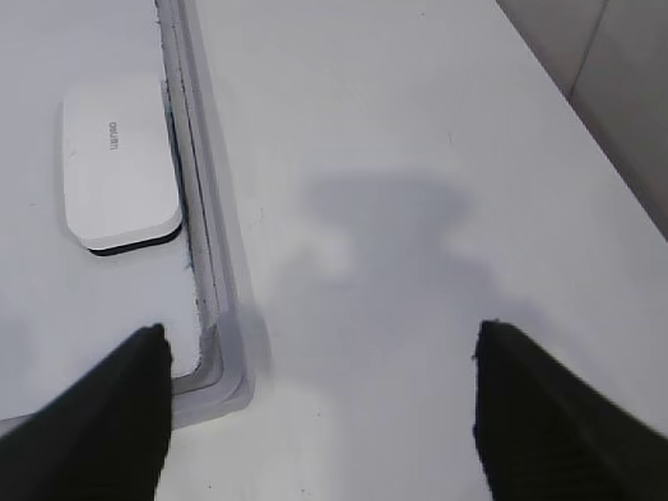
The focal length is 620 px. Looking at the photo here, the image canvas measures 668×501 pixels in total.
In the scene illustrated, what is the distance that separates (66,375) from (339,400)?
0.449 ft

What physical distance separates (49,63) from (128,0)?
91 millimetres

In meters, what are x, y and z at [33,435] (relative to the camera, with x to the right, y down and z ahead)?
(-0.039, 0.024, 0.082)

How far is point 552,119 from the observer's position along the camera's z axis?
429mm

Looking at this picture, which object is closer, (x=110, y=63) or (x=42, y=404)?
(x=42, y=404)

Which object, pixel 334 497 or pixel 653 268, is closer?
pixel 334 497

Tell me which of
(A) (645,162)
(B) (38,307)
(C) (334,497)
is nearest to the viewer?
(C) (334,497)

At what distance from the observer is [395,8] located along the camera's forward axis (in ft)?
1.648

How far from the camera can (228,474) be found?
0.960 feet

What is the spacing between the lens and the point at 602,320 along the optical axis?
1.117 feet

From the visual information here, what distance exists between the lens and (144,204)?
34.4 cm

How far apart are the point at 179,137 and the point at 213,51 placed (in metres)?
0.098

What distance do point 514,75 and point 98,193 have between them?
298 mm

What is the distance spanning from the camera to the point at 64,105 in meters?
0.392

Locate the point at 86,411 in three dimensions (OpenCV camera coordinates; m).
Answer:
(-0.034, 0.022, 0.087)

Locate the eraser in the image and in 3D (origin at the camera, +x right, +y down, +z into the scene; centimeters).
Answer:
(117,163), at (-12.5, -5.0, 35.9)

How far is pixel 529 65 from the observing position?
0.461 m

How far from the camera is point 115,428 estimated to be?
9.3cm
